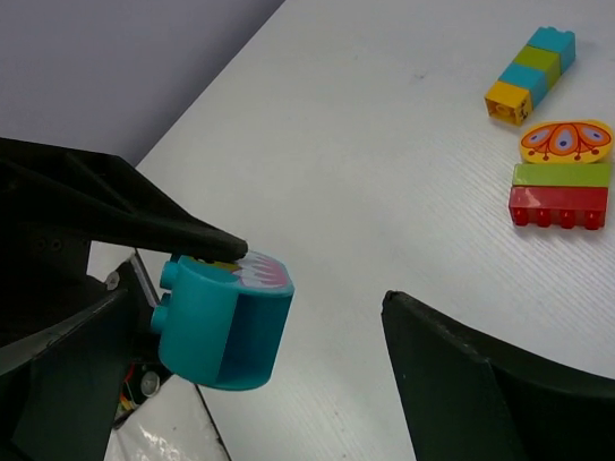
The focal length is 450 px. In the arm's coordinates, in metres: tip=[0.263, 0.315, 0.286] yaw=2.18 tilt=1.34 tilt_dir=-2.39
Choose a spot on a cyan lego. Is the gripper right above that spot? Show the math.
Cyan lego: pixel (229, 324)
Spot straight below the gripper: (257, 299)
Error right in the picture ≈ 0.001 m
Error up in the picture ≈ -0.013 m
Picture right, in the arm's axes = (cos(yaw), sin(yaw)) = (cos(2.18), sin(2.18)) = (-0.572, 0.820)
Picture up, in the arm's axes = (-sin(yaw), cos(yaw)) = (-0.820, -0.572)
Move = error right × picture right + error up × picture up = 0.001 × (-0.572, 0.820) + (-0.013) × (-0.820, -0.572) = (0.010, 0.008) m
Goal = tip + move = (0.263, 0.315) + (0.010, 0.008) = (0.273, 0.323) m
Distance to move = √(0.010² + 0.008²) = 0.013 m
Lined up (within 0.02 m)? 0.013 < 0.02, so yes
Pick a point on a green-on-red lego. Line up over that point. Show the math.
Green-on-red lego: pixel (558, 194)
Spot straight below the gripper: (257, 299)
Error right in the picture ≈ 0.112 m
Error up in the picture ≈ 0.129 m
Picture right, in the arm's axes = (cos(yaw), sin(yaw)) = (cos(2.18), sin(2.18)) = (-0.572, 0.820)
Picture up, in the arm's axes = (-sin(yaw), cos(yaw)) = (-0.820, -0.572)
Move = error right × picture right + error up × picture up = 0.112 × (-0.572, 0.820) + 0.129 × (-0.820, -0.572) = (-0.170, 0.018) m
Goal = tip + move = (0.263, 0.315) + (-0.170, 0.018) = (0.093, 0.333) m
Distance to move = √((-0.170)² + 0.018²) = 0.171 m
Lined up to begin with (within 0.02 m)? 0.171 ≥ 0.02, so no
